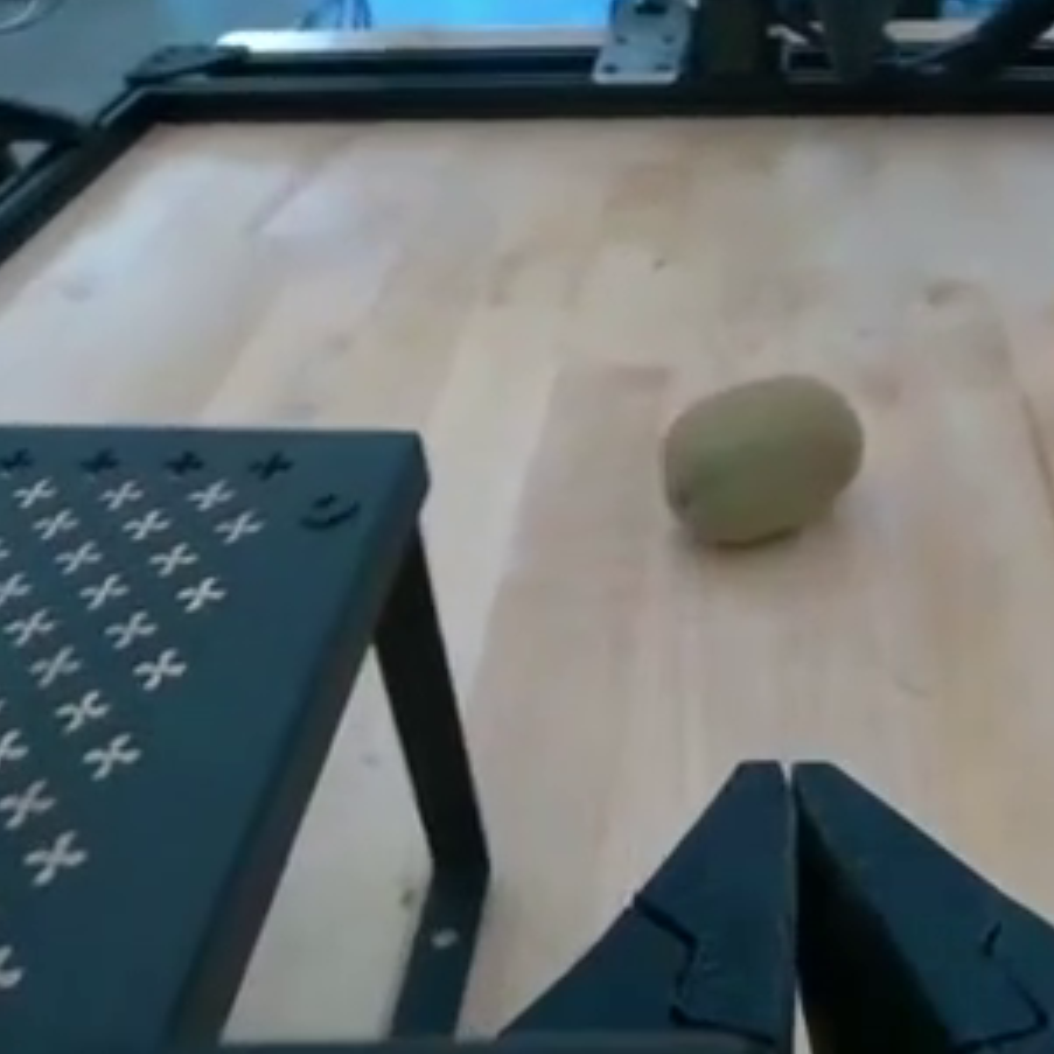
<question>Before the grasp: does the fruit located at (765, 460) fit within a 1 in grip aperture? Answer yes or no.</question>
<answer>no</answer>
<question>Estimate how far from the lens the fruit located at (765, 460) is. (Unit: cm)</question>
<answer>I'd estimate 36.2 cm.</answer>
